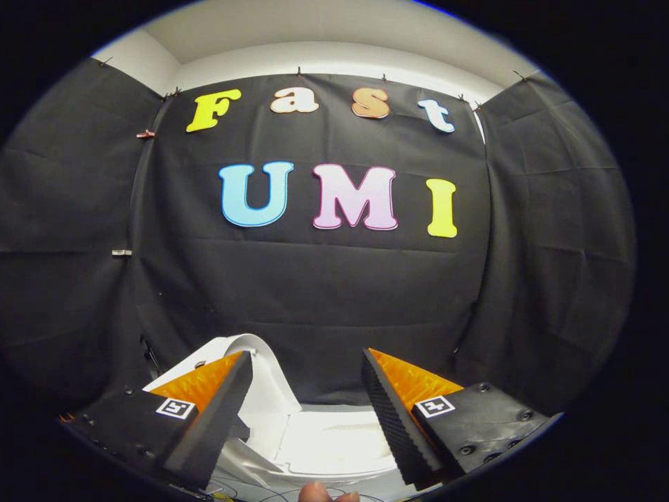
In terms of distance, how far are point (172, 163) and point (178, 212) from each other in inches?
12.57

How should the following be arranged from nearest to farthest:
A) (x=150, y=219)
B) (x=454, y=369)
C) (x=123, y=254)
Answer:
(x=123, y=254), (x=150, y=219), (x=454, y=369)

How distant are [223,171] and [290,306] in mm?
763

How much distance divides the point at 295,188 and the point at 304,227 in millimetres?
196

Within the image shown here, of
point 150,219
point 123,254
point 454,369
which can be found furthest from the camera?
point 454,369

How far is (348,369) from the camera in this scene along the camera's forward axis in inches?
38.85

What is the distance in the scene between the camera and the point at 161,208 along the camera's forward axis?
834mm

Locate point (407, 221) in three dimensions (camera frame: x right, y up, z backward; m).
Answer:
(0.318, 0.147, -0.932)

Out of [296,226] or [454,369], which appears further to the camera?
[454,369]

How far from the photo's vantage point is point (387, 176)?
922 mm

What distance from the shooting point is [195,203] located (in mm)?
860

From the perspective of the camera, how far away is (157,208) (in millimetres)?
831

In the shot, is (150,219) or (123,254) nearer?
(123,254)

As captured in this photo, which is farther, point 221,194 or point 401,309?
point 401,309

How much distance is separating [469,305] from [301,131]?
1.282m

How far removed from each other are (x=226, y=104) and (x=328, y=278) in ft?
3.869

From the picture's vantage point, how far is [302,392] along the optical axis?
100.5 cm

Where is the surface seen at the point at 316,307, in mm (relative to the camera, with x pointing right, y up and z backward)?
(-73, -280, -937)

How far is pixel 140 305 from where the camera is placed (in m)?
0.785

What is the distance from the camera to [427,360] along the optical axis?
101.8cm

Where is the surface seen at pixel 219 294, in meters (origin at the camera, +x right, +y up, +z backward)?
(-0.508, -0.224, -0.894)

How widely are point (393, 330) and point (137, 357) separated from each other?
139.6 cm

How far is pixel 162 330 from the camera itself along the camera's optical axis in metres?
0.856
